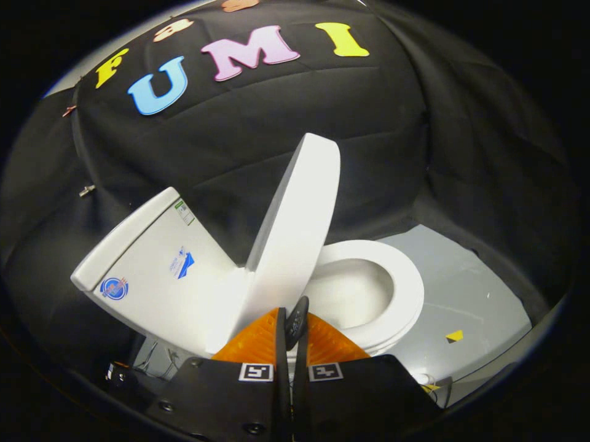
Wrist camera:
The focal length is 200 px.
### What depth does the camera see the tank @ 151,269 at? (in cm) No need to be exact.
Approximately 28 centimeters.

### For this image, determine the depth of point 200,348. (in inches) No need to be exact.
Approximately 11 inches.

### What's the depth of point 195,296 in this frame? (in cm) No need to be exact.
Approximately 35 centimeters.

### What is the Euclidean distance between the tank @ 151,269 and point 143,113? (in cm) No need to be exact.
Approximately 86 centimeters.

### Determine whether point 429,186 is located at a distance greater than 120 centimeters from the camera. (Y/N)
N.

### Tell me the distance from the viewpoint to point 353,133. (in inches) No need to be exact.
Approximately 28 inches.

